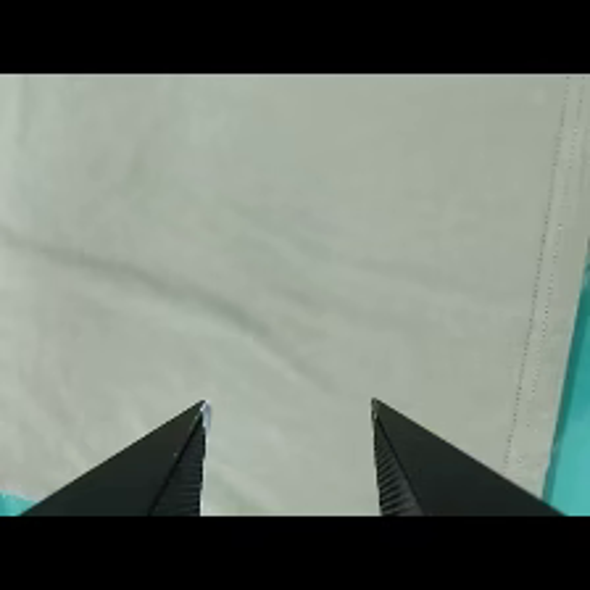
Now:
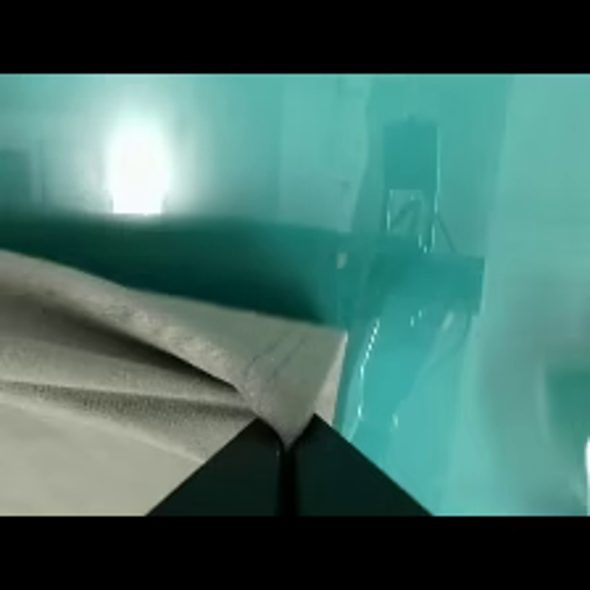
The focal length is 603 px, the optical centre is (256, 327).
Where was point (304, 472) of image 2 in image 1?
on the gripper
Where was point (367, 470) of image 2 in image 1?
on the gripper
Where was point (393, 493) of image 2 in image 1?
on the gripper
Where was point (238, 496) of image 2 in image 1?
on the gripper
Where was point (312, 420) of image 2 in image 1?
on the gripper
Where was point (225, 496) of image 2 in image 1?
on the gripper
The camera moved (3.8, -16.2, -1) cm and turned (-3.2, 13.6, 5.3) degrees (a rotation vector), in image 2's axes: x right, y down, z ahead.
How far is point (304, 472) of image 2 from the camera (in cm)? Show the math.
Match in image 1: it moves with the camera, so can't triangulate
Depth by eye ≈ 12.5 cm
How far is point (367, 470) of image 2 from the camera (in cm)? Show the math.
Match in image 1: it moves with the camera, so can't triangulate
Depth by eye ≈ 11.8 cm
